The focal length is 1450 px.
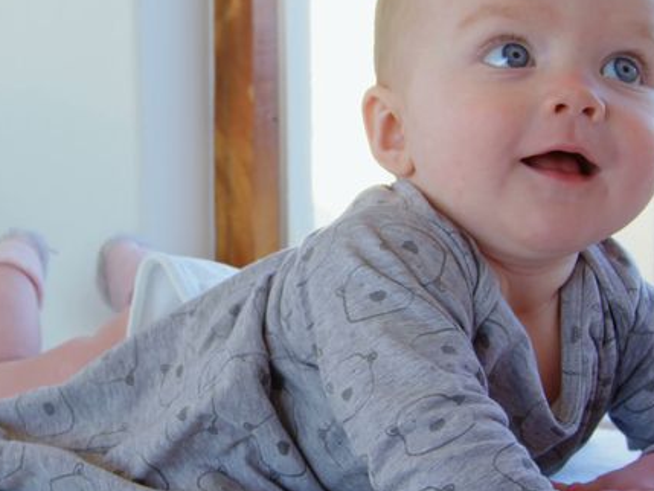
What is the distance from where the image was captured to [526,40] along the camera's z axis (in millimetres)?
856

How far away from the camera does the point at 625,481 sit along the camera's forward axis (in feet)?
2.94

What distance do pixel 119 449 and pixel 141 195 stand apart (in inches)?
25.0

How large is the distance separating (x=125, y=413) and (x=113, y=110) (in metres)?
0.64

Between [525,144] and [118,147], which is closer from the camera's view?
[525,144]

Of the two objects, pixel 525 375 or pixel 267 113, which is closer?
pixel 525 375

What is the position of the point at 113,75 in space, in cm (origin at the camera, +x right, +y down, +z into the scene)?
(-23, -19, 158)

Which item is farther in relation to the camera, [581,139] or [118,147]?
[118,147]

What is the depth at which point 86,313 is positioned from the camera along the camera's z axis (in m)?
1.62

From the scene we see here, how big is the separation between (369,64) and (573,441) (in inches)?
34.9

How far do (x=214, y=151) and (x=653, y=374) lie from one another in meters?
0.75

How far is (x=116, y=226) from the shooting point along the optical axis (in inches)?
62.5

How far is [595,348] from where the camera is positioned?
3.17 feet

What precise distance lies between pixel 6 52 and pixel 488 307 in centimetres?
97

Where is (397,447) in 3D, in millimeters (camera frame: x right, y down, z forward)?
(37, 107, 774)

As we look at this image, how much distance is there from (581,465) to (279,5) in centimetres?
74

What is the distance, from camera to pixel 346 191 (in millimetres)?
1795

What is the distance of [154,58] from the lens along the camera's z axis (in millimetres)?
1579

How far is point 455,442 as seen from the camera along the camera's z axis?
76cm

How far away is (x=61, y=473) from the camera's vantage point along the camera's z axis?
0.94 m

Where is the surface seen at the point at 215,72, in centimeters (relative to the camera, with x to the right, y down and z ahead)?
(-13, -20, 164)
